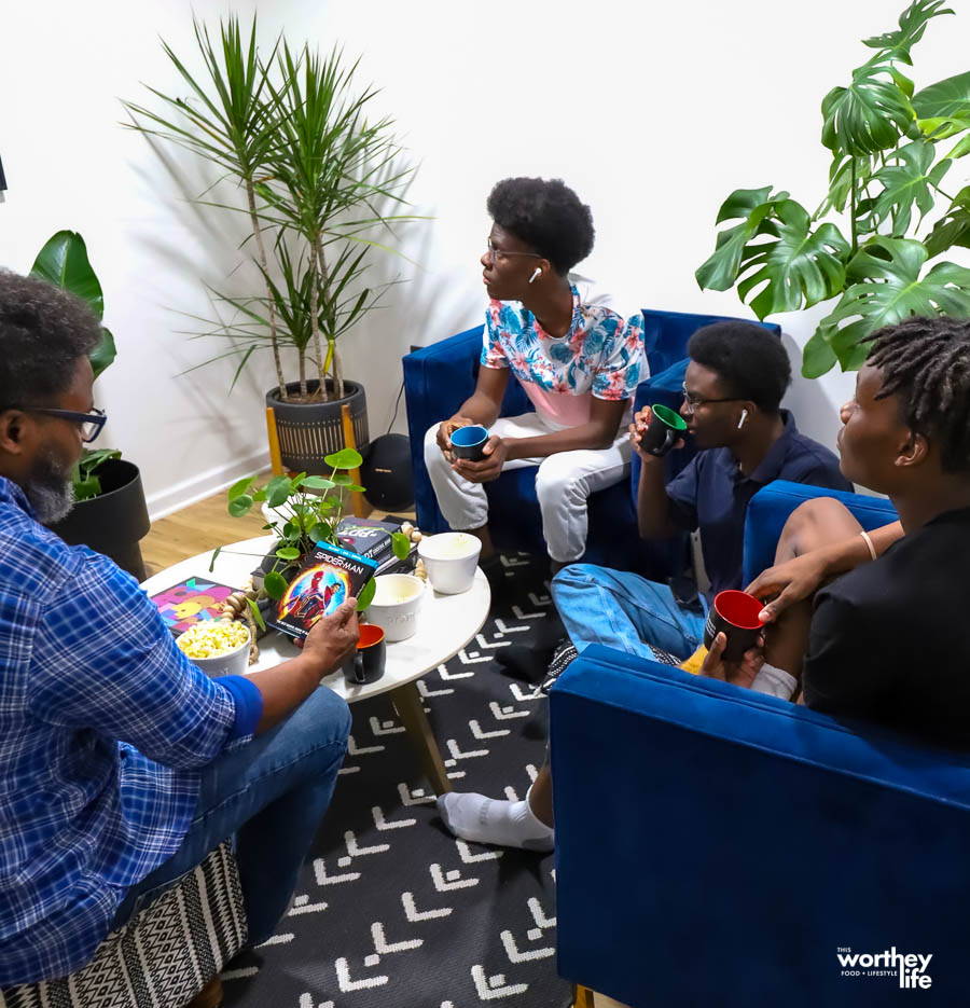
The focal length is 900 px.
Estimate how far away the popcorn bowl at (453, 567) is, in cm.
197.6
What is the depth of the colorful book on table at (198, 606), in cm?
182.7
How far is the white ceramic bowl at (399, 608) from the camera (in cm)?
180.9
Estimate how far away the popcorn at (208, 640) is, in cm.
165.8
